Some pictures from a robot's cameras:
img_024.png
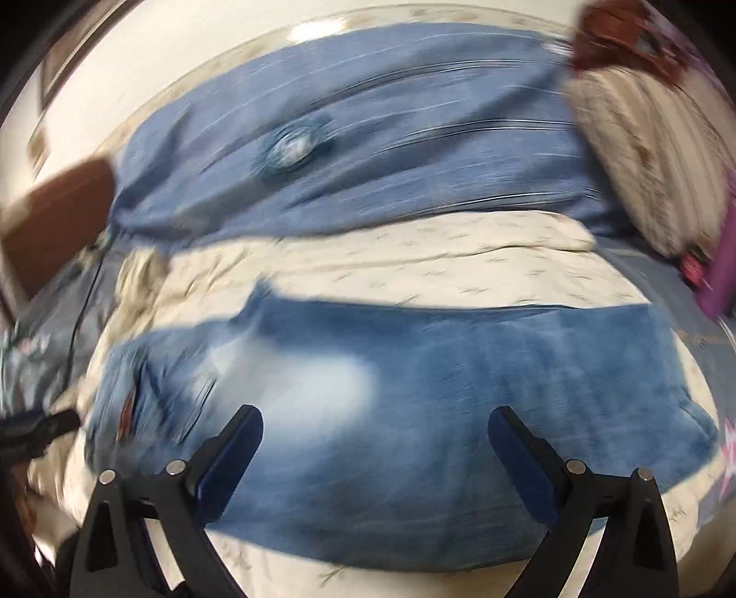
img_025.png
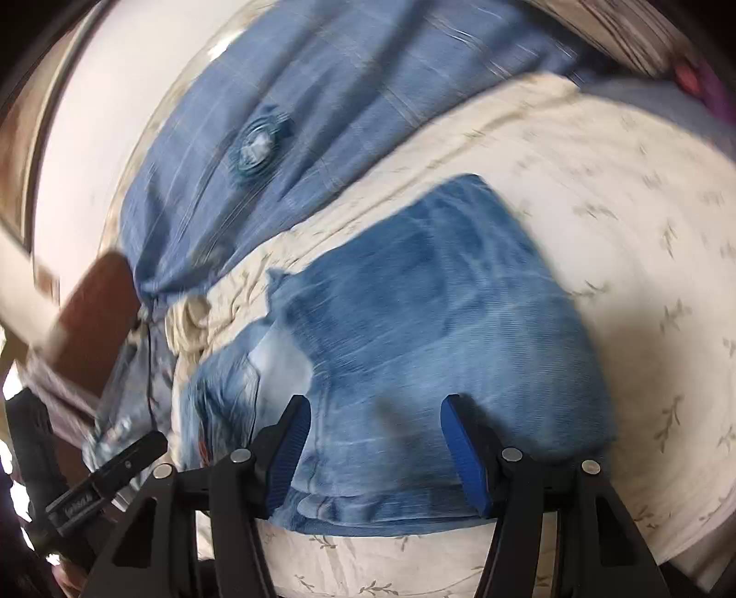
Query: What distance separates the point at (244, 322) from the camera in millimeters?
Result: The estimated depth of the point at (244, 322) from the camera is 441 mm.
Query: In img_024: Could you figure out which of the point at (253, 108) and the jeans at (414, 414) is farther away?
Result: From the camera's viewpoint, the farther of the point at (253, 108) and the jeans at (414, 414) is the point at (253, 108).
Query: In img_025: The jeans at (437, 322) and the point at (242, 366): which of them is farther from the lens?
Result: Of the jeans at (437, 322) and the point at (242, 366), the one farther from the camera is the point at (242, 366).
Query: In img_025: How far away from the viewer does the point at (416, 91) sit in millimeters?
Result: In camera coordinates, the point at (416, 91) has a depth of 296 mm.
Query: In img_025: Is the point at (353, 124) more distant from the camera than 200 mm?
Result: yes
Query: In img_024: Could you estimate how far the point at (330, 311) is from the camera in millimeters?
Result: By my estimate, the point at (330, 311) is 231 mm from the camera.
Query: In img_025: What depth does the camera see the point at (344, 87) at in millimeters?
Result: The camera is separated from the point at (344, 87) by 317 mm.
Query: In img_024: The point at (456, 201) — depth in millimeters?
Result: The camera sees the point at (456, 201) at a depth of 384 mm.
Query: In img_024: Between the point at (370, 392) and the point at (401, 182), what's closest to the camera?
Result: Looking at the point at (370, 392) and the point at (401, 182), the camera sits closer to the point at (370, 392).
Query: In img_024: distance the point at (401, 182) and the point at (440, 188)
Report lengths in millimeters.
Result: The distance from the point at (401, 182) to the point at (440, 188) is 62 mm.
